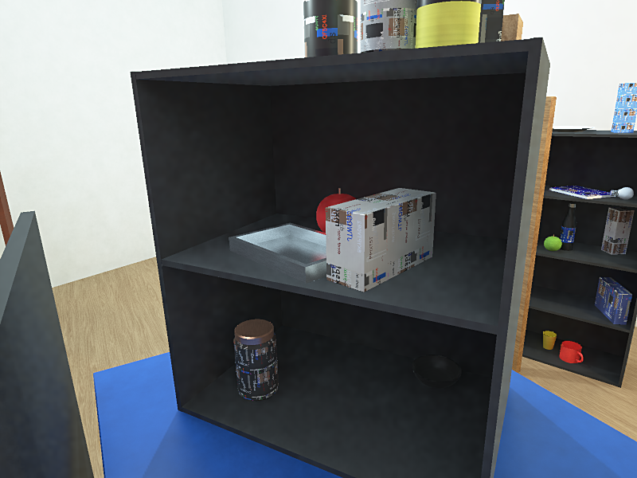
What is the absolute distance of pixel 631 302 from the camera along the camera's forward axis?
2145 mm

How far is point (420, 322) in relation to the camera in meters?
0.81

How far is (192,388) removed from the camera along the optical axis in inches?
28.93

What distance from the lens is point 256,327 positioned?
0.72 meters

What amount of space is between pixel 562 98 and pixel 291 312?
2.35m

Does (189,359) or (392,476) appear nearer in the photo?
(392,476)

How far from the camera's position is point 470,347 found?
2.551ft

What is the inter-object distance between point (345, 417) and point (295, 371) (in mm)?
155

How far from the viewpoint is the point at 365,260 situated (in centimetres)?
49.9

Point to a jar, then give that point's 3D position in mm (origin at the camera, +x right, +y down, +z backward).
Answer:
[255,359], at (-101, 195, -698)

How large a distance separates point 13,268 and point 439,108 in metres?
0.62

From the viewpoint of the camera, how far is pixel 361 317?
870 millimetres

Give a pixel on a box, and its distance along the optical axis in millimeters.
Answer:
(378, 237), 511 millimeters

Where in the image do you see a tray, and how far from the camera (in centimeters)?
(287, 245), 68.0 centimeters

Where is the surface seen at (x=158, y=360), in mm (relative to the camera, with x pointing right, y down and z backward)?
(-323, 245, -869)

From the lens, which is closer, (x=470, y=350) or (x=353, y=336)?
(x=470, y=350)

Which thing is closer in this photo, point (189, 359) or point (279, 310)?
point (189, 359)

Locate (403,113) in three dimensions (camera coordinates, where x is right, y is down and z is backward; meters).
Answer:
(0.142, -0.210, -0.721)

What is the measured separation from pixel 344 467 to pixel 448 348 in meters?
0.31

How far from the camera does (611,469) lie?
0.59 meters
